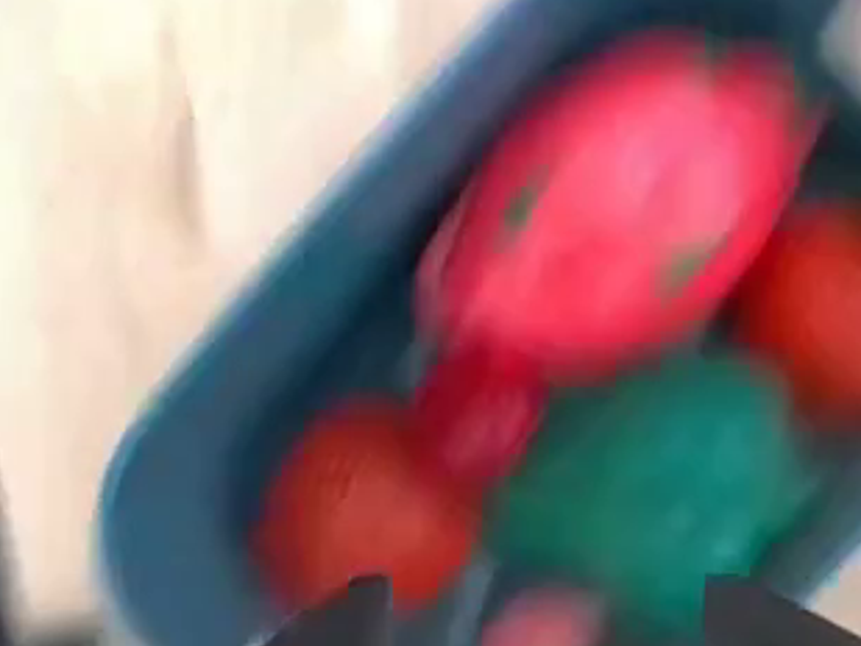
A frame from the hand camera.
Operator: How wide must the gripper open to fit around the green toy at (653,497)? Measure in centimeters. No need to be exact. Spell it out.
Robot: five centimetres
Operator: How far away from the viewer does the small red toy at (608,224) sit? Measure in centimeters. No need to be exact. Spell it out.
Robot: fifteen centimetres
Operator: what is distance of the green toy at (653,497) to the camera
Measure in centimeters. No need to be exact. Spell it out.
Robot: sixteen centimetres
